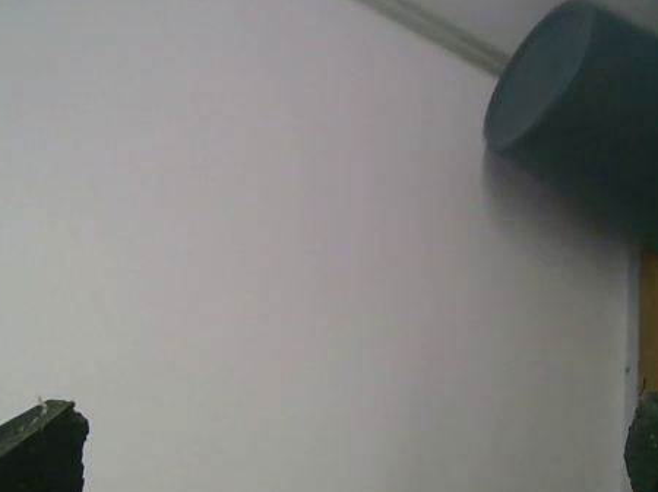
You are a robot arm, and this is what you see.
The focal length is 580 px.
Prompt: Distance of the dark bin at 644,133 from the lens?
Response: 55.6 cm

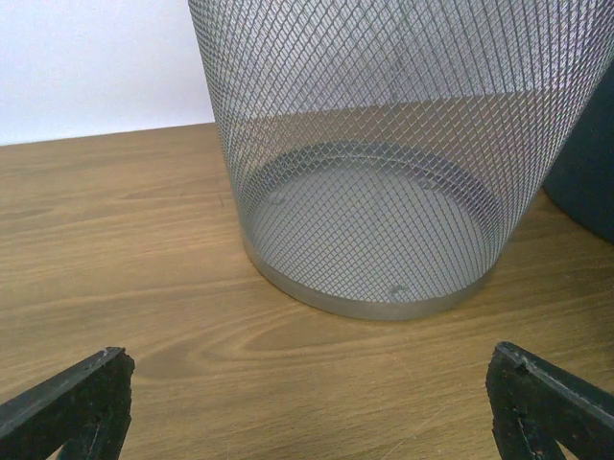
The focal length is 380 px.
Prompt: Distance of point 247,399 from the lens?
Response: 18.0 cm

